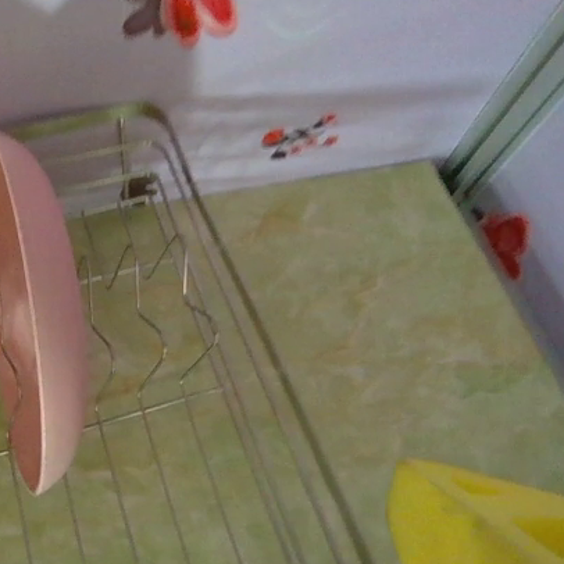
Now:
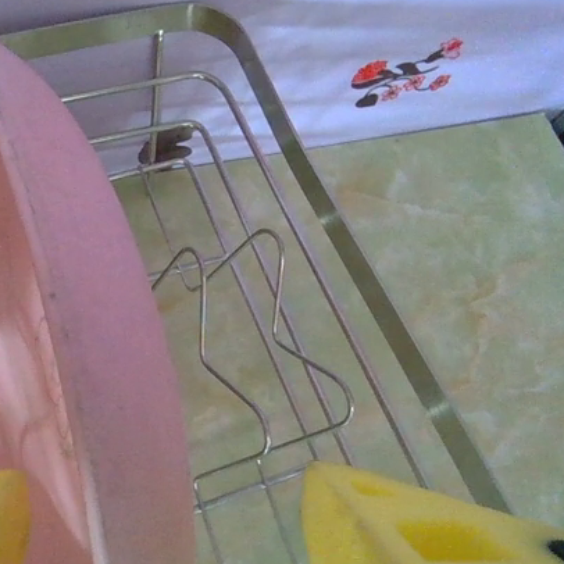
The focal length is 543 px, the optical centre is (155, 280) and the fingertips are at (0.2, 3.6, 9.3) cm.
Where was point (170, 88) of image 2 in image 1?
[134, 150]
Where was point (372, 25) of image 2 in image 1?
[265, 108]
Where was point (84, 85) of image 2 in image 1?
[77, 151]
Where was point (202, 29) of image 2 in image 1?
[145, 117]
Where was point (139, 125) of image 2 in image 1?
[116, 176]
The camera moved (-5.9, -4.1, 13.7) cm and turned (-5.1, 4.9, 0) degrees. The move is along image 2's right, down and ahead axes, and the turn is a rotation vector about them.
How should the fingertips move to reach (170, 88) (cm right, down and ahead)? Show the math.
In image 1: (134, 150)
Lens distortion: small
With the camera's turn undone = (134, 150) rotated by (5.1, -4.9, 0) degrees = (86, 96)
Shift in x = 86 - 170 = -84 px
Pixels from centre = 86 - 155 = -69 px
Depth = (focal length * move right - pixels from centre * move ahead) / shift = (543 * (-5.9) - (-69) * 13.7) / (-84) = (-3203.7 - (-945.3)) / (-84) = -2258.4 / (-84) = 26.9 cm
Right of the camera = (x - centre x) * depth / focal length = (170 - 155) * 26.9 / 543 = 0.7 cm
Down from the camera = (y - centre y) * depth / focal length = (88 - 280) * 26.9 / 543 = -9.5 cm
Offset = (right, down, depth) - fingertips = (0.7, -9.5, 26.9) - (0.2, 3.6, 9.3) = (0.5, -13.1, 17.6) cm
Between the fingers? no
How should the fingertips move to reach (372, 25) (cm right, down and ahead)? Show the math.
In image 1: (265, 108)
Lens distortion: small
With the camera's turn undone = (265, 108) rotated by (5.1, -4.9, 0) degrees = (220, 56)
Shift in x = 220 - 372 = -152 px
Pixels from centre = 220 - 155 = 65 px
Depth = (focal length * move right - pixels from centre * move ahead) / shift = (543 * (-5.9) - 65 * 13.7) / (-152) = (-3203.7 - 890.5) / (-152) = -4094.2 / (-152) = 26.9 cm
Right of the camera ~ 10.9 cm
Down from the camera ~ -12.8 cm
Offset = (right, down, depth) - fingertips = (10.9, -12.8, 26.9) - (0.2, 3.6, 9.3) = (10.7, -16.4, 17.6) cm
Between the fingers? no
